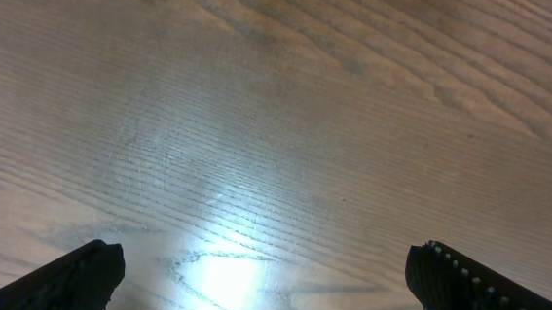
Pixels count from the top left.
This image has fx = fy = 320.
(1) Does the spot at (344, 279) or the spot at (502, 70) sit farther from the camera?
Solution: the spot at (344, 279)
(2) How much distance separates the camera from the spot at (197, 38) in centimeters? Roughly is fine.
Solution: 24 cm
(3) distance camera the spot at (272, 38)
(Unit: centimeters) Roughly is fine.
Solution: 24 cm
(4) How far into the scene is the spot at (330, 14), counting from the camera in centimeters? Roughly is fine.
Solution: 24 cm
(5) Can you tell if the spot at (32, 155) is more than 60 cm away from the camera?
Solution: nope
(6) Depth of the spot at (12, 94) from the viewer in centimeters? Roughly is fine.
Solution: 24 cm
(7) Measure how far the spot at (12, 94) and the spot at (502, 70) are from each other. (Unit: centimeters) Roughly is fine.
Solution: 40 cm
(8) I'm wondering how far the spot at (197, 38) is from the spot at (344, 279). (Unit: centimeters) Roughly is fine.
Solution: 25 cm
